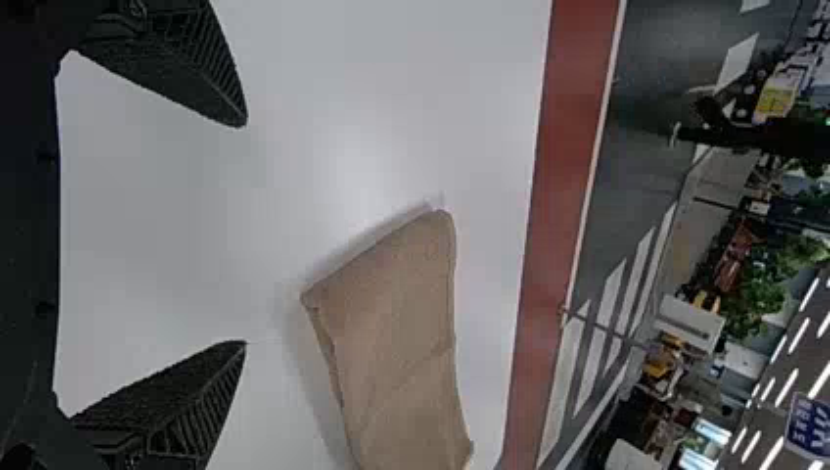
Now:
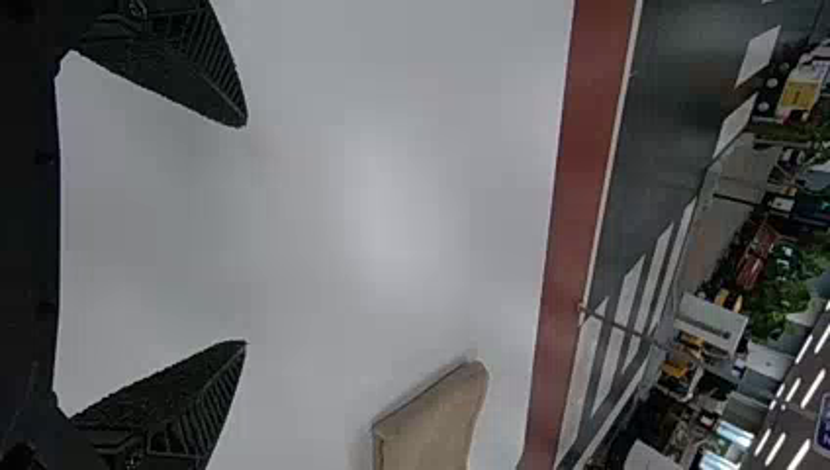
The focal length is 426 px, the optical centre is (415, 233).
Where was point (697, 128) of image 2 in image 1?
[678, 133]
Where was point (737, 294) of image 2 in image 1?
[714, 296]
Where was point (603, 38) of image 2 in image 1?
[586, 44]
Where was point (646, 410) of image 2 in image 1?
[628, 409]
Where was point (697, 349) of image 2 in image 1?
[677, 349]
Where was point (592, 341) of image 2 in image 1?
[574, 343]
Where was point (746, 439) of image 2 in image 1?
[724, 437]
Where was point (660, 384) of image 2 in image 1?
[641, 384]
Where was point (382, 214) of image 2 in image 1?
[359, 223]
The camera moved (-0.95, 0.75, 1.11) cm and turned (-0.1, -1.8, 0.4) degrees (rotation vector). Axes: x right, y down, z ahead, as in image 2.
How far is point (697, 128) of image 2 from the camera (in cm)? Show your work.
In image 1: (678, 133)
Lens distortion: small
Corrected for the turn = (678, 133) rotated by (0.1, 1.8, -0.4) degrees = (696, 128)
Shift in x = 696 - 697 = -1 px, too small to triangulate
Estimated depth ≈ 446.2 cm
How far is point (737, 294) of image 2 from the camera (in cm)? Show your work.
In image 1: (714, 296)
Lens distortion: small
Corrected for the turn = (714, 296) rotated by (0.1, 1.8, -0.4) degrees = (735, 295)
Shift in x = 735 - 737 = -2 px, too small to triangulate
Estimated depth ≈ 825.9 cm
